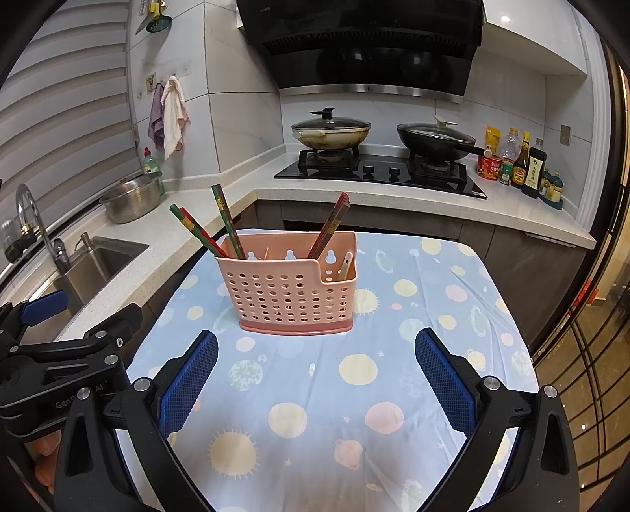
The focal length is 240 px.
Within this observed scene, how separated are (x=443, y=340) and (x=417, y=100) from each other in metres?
1.09

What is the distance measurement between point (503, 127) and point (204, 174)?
1.39 meters

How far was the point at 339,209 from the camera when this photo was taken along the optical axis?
251 millimetres

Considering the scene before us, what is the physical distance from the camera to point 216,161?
2.463 feet

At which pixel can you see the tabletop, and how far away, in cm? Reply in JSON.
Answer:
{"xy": [354, 413], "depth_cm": 26.3}

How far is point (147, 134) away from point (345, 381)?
1117 mm

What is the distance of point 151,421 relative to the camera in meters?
0.05

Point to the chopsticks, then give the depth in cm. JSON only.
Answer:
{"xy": [228, 222], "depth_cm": 32.2}

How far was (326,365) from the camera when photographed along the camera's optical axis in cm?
32.5

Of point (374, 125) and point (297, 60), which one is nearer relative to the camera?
point (297, 60)

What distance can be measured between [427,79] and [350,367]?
1.12m

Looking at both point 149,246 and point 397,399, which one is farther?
point 149,246

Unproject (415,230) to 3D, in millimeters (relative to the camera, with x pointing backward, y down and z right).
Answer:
(-706, -106, 305)

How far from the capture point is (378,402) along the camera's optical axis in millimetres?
272

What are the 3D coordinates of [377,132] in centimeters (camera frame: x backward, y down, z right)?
(-105.5, -65.2, 30.2)

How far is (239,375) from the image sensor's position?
0.31m

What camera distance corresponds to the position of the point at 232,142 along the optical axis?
2.620ft

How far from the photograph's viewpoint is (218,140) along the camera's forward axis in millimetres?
725

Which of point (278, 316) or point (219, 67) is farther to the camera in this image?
point (219, 67)

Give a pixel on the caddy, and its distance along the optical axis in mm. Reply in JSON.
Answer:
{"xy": [291, 287], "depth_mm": 313}
